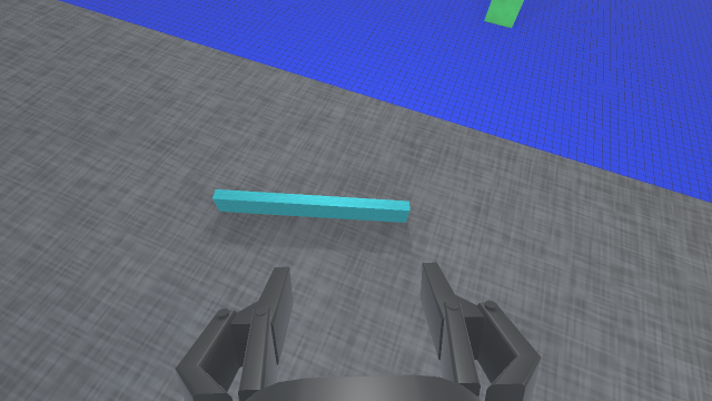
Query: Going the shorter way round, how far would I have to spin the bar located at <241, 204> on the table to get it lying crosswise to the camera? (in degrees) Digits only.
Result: 2
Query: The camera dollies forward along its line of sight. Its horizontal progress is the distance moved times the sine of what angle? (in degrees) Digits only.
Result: 33
